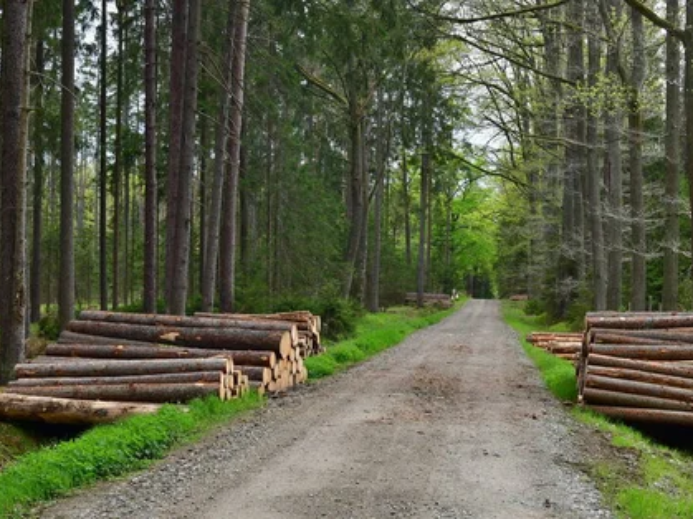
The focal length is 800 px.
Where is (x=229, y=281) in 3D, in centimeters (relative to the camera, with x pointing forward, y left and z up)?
(2090, 307, -58)

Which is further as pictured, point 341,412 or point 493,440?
point 341,412

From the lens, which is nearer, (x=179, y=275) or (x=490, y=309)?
(x=179, y=275)

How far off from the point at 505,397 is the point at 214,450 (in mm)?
5699

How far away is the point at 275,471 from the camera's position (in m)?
7.70

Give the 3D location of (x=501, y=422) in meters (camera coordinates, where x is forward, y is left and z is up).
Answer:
(10.52, -2.07, -2.16)

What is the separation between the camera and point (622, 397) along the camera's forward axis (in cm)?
1169

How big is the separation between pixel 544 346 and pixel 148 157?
12.0 m

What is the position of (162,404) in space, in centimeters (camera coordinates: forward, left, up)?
(1109, 254, -200)

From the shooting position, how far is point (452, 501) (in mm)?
6670

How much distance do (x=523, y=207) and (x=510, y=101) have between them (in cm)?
604

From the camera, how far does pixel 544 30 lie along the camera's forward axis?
1005 inches

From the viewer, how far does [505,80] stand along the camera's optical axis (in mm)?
33461

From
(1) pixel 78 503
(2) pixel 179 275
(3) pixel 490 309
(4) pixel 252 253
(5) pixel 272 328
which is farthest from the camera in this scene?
(3) pixel 490 309

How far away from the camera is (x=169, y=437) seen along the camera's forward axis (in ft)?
30.6

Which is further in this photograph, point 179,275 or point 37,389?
point 179,275

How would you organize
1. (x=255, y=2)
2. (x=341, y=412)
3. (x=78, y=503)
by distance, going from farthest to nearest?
1. (x=255, y=2)
2. (x=341, y=412)
3. (x=78, y=503)

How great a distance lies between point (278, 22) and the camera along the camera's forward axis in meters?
19.8

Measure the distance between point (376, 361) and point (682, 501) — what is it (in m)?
11.7

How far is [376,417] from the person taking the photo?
10556 millimetres

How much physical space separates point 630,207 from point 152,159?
12.8 m

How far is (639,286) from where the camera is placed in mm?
21347

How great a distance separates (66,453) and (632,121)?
17.6 metres
